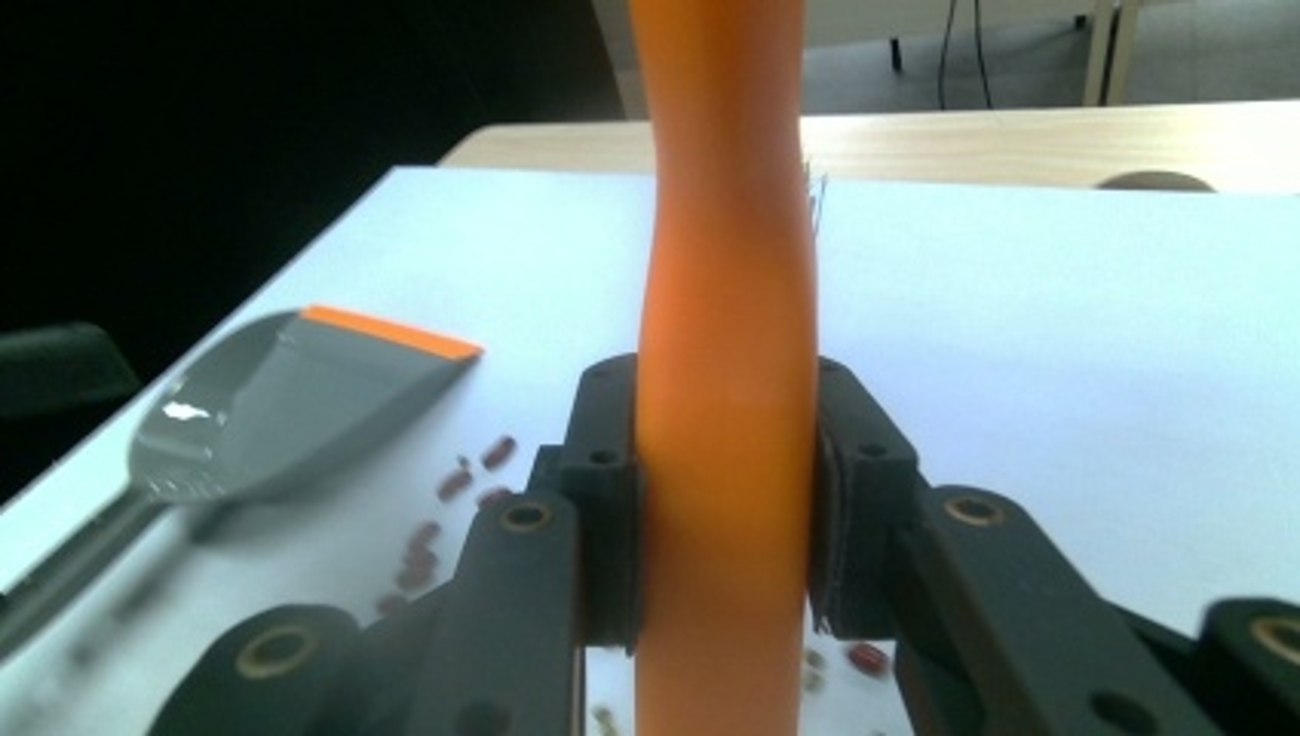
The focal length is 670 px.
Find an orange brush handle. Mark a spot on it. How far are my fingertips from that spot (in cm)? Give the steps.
Where the fingertips would meet: at (701, 417), depth ≈ 11.2 cm
Orange brush handle: at (728, 323), depth ≈ 7.8 cm
Forward = object depth - fingertip depth = 7.8 - 11.2 = -3.4 cm
Right of the fingertips ≈ 0.0 cm
Down from the fingertips ≈ -1.4 cm
Distance = sqrt(forward^2 + right^2 + down^2) = sqrt((-3.4)^2 + 0.0^2 + (-1.4)^2) = 3.7 cm
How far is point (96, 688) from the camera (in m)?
0.290
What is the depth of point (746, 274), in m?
0.078
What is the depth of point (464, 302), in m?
0.407
